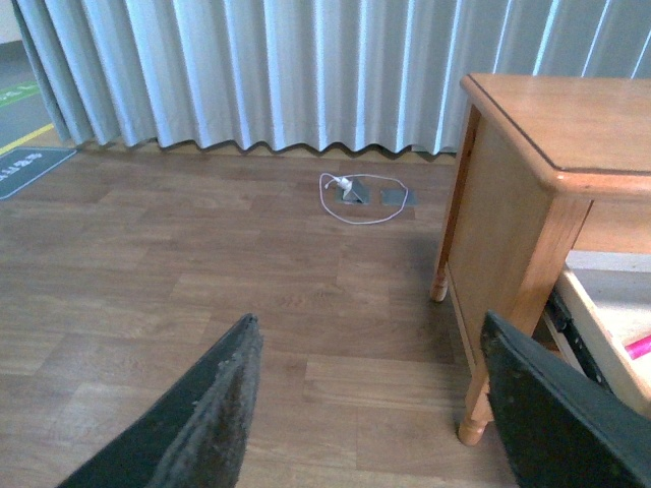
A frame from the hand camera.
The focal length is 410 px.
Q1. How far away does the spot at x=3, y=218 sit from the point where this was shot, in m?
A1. Approximately 1.346 m.

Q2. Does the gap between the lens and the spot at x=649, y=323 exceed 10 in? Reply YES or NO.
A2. YES

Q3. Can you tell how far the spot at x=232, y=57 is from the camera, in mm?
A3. The camera is 1534 mm from the spot at x=232, y=57.

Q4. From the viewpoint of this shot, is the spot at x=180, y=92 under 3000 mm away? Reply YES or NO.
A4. YES

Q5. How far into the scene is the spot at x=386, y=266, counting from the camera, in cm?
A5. The camera is 113.1 cm from the spot at x=386, y=266.

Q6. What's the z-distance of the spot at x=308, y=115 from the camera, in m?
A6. It's 1.721 m away.

